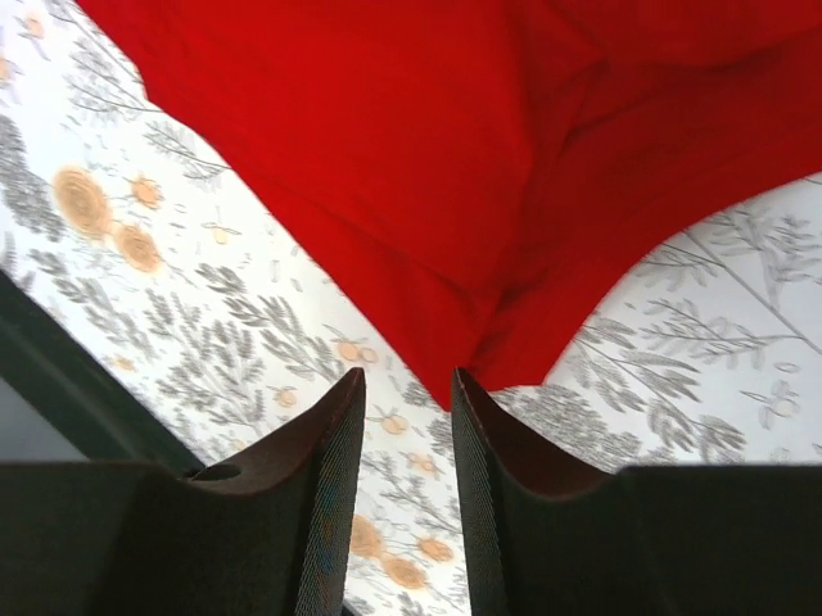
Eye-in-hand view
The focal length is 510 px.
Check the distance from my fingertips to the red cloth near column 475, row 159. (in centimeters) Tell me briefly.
My estimate: 7.9 cm.
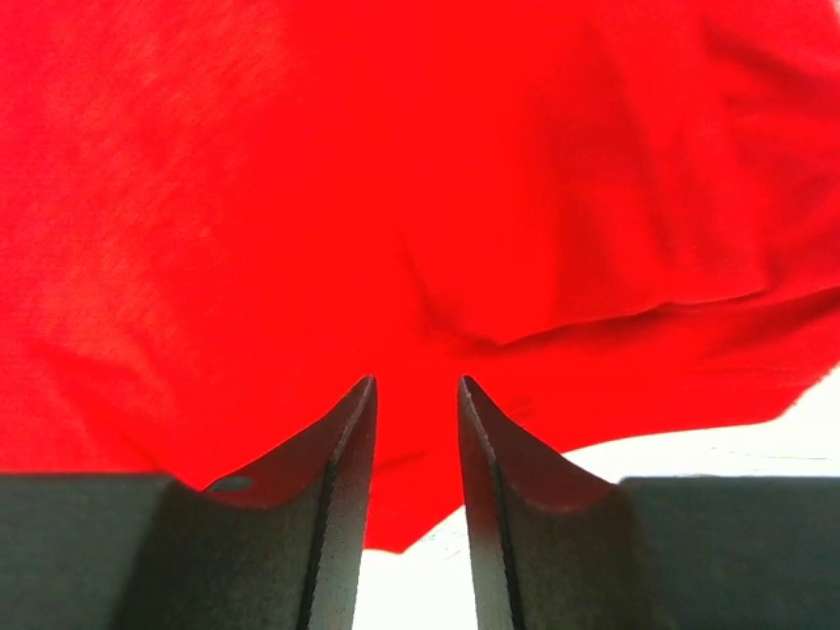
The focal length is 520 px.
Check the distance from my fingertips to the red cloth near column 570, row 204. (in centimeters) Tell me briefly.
My estimate: 7.1 cm.
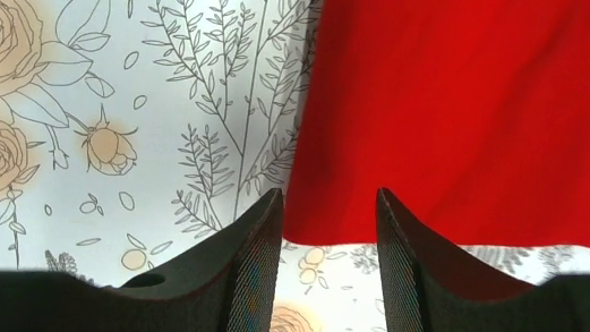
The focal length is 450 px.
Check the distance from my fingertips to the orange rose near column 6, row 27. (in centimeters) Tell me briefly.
My estimate: 12.2 cm.
